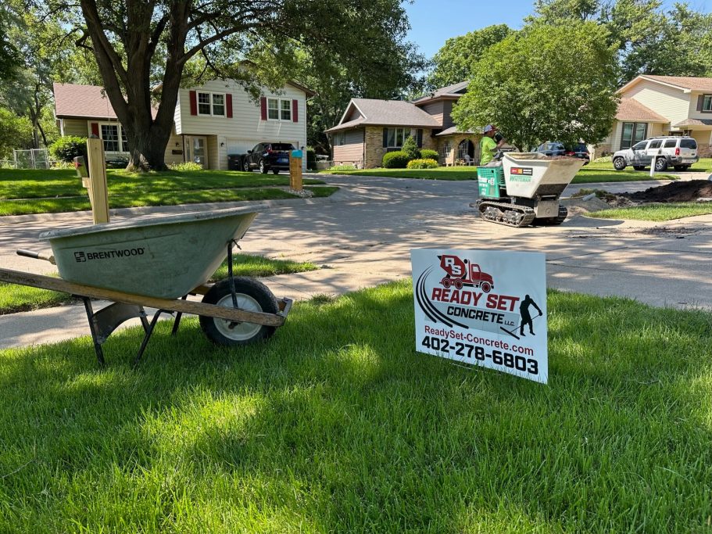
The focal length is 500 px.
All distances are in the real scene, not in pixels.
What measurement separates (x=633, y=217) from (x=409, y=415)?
34.2 feet

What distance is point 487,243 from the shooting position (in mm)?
8281

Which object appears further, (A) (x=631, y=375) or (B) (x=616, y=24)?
(B) (x=616, y=24)

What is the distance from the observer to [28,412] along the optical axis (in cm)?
264

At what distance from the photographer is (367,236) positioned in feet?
31.1

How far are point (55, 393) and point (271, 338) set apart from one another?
4.57 feet

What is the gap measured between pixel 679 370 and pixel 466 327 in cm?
123

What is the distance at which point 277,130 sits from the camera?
112 feet

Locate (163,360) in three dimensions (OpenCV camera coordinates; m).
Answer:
(-1.28, 0.63, 3.34)

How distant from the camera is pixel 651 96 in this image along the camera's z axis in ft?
154

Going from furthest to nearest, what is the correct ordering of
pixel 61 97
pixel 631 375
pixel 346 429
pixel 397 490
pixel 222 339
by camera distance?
1. pixel 61 97
2. pixel 222 339
3. pixel 631 375
4. pixel 346 429
5. pixel 397 490

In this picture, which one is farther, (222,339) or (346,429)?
(222,339)

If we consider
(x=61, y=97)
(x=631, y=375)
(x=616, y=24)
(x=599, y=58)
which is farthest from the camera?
(x=616, y=24)

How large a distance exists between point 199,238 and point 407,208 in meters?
11.3

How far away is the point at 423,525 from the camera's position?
5.79ft

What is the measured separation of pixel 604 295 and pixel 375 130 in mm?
37860

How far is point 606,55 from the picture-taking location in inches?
1070

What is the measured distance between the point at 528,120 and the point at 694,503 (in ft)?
87.8

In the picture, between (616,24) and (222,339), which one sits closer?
(222,339)

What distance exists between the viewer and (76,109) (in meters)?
31.8

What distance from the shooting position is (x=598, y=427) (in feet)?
7.56

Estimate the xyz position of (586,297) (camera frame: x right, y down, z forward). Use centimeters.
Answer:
(207, 27, 449)

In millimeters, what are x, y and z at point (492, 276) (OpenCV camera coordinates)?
(777, 53, 2844)
